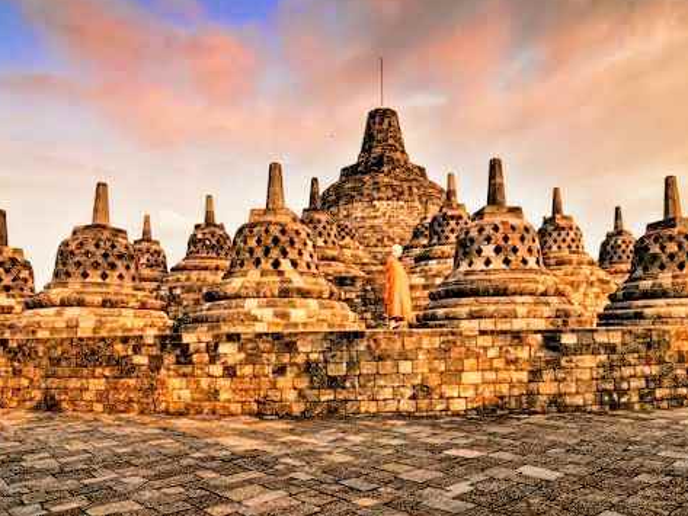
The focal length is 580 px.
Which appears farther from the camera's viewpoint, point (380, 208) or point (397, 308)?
point (380, 208)

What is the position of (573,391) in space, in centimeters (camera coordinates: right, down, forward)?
(363, 211, 893)

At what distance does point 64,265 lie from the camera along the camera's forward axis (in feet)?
45.4

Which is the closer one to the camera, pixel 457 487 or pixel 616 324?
pixel 457 487

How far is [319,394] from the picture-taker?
8.97 meters

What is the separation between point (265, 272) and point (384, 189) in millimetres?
21153

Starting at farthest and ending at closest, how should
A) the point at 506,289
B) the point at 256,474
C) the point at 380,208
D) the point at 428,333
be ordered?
1. the point at 380,208
2. the point at 506,289
3. the point at 428,333
4. the point at 256,474

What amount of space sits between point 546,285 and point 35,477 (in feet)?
29.2

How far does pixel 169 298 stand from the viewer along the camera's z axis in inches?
867

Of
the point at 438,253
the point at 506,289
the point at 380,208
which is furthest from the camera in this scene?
the point at 380,208

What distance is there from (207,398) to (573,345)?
19.2ft

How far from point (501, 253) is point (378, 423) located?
16.6 feet

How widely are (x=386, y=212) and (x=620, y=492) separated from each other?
2769cm

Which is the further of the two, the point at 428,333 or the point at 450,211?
the point at 450,211

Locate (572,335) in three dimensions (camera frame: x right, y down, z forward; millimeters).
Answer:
(3630, 1223, 8977)

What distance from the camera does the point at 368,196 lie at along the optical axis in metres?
32.6

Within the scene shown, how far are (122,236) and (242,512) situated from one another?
1150 centimetres

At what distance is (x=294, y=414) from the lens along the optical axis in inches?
353

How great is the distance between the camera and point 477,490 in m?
4.85

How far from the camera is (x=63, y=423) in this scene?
888 cm

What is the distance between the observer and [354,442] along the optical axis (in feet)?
22.8

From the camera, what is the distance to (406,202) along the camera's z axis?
32361 millimetres

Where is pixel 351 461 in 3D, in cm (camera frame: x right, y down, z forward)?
(8, 209, 600)
